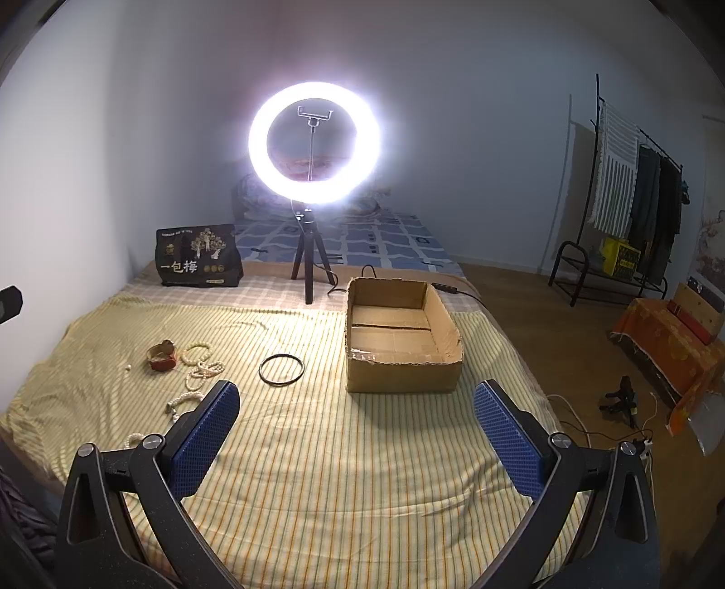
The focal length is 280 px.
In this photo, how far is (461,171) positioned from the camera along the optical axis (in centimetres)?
162.9

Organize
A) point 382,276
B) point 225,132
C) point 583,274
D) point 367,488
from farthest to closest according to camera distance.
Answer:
1. point 583,274
2. point 225,132
3. point 382,276
4. point 367,488

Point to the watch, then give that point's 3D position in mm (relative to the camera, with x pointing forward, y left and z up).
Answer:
(162, 355), at (392, 335, -95)

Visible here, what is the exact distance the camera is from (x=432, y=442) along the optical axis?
1.008 feet

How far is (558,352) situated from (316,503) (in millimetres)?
1260

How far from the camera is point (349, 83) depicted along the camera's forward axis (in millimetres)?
1368

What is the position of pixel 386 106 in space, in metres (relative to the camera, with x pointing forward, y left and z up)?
(1.443, -0.191, 1.230)

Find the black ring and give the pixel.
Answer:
(281, 370)

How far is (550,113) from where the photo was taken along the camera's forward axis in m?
1.314

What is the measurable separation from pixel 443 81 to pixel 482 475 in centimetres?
199.2

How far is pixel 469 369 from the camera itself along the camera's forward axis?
430 millimetres

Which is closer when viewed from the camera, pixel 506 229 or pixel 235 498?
pixel 235 498

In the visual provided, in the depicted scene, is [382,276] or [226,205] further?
[226,205]

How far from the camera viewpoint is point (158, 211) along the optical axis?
27.78 inches

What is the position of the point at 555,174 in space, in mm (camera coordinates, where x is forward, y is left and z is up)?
(1540, -1493, 954)

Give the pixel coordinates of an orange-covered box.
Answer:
(670, 344)

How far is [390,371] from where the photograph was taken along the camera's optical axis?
353mm

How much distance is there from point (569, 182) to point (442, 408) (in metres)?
2.209

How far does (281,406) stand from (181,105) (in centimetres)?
102.5

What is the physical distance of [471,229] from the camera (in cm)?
182.0

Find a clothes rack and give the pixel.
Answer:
(634,190)
